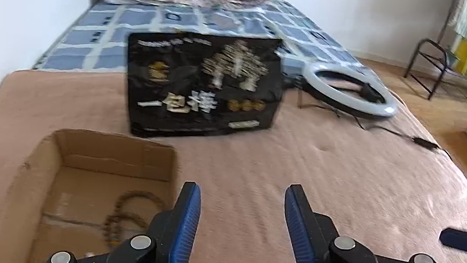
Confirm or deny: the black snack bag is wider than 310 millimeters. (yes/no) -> no
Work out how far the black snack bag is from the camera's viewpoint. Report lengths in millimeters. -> 381 millimeters
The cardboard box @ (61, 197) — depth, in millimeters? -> 264 millimeters
